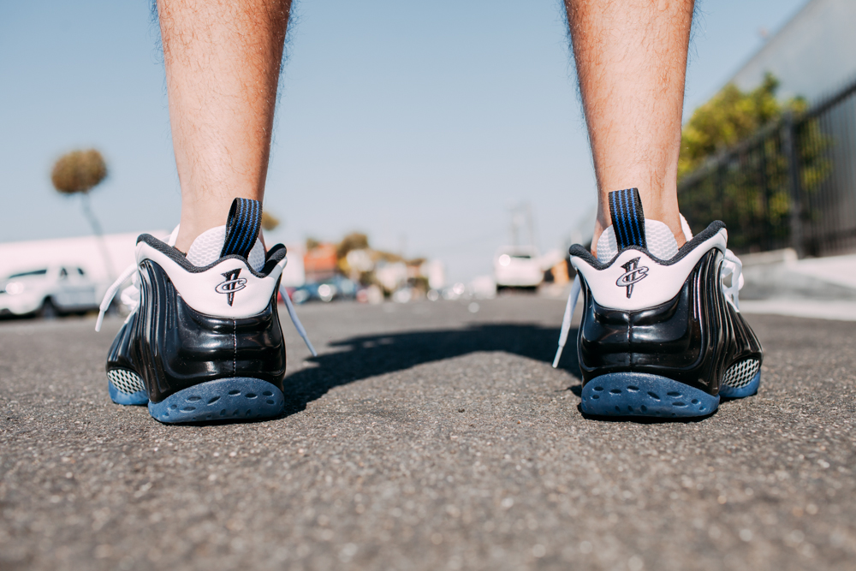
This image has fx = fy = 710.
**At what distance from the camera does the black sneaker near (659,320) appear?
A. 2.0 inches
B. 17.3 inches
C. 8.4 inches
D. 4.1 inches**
B

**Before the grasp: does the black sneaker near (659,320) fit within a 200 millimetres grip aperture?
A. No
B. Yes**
B

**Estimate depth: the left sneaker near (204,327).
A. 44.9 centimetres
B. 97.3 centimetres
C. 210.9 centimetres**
A

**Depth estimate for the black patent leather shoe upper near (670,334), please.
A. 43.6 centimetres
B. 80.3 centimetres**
A

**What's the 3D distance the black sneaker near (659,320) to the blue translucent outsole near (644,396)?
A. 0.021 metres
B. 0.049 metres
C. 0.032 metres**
B

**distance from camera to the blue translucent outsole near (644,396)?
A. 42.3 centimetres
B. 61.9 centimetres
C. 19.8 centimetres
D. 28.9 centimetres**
A

